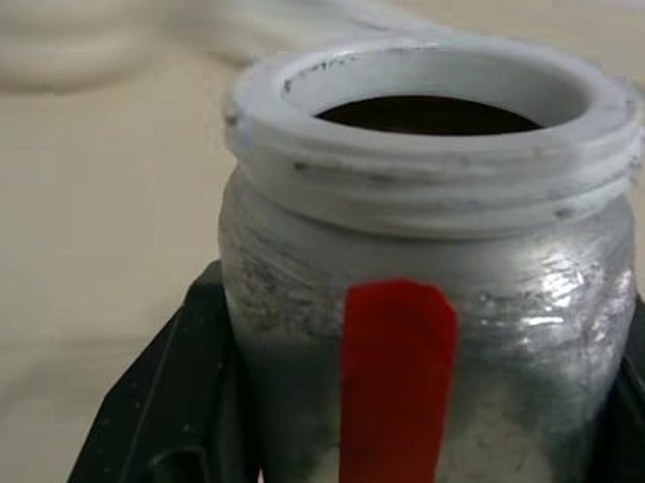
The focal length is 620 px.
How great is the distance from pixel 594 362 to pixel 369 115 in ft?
0.124

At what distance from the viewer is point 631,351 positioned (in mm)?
66

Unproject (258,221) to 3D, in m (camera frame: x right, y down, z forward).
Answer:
(-0.006, -0.002, 0.061)

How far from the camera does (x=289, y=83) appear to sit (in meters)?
0.067

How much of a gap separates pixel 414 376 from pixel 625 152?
0.029 meters

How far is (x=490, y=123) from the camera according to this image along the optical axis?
7.2cm

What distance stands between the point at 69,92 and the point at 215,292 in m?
0.219

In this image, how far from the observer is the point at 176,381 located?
0.213ft

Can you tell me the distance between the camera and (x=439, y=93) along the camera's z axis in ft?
0.239

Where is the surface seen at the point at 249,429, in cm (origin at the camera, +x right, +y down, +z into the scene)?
(-0.9, 2.2, 7.4)

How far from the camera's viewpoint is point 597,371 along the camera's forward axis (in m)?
0.061

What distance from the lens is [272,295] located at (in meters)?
0.061

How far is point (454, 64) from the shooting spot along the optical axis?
71mm

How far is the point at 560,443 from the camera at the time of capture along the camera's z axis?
62 millimetres

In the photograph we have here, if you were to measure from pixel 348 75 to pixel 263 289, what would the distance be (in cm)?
2.8

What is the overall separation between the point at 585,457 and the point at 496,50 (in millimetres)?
47

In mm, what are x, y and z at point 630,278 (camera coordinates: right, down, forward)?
(32, 4, 62)
